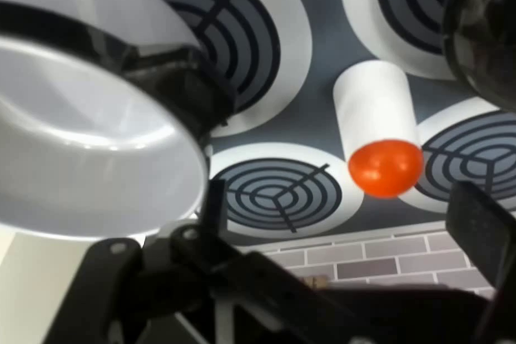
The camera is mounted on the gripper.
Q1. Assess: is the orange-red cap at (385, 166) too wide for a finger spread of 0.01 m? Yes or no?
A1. Yes.

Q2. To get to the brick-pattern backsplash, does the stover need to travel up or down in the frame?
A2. down

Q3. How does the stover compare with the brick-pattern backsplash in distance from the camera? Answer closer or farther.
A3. closer

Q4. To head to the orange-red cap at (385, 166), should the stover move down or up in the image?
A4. down

